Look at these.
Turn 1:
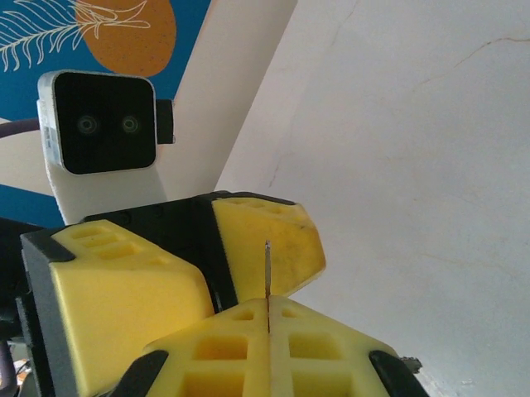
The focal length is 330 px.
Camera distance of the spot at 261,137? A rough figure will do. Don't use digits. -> Fifty-four centimetres
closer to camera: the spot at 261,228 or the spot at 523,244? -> The spot at 261,228
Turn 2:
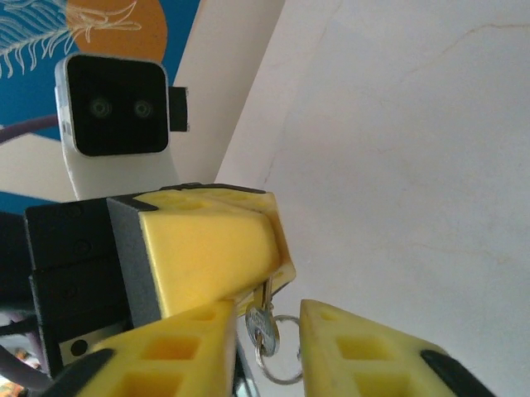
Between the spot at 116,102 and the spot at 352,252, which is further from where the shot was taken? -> The spot at 352,252
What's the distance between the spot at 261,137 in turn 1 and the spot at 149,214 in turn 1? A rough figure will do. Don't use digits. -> Forty-one centimetres
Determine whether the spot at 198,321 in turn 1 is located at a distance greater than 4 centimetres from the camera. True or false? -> True
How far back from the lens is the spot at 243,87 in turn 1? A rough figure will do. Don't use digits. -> Sixty-five centimetres
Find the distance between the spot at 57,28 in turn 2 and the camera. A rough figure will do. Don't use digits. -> Fifty-two centimetres
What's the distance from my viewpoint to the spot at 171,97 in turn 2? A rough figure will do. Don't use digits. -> Sixteen centimetres
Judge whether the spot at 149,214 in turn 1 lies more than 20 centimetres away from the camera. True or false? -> False
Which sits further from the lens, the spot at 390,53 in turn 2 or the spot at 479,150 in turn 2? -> The spot at 390,53 in turn 2
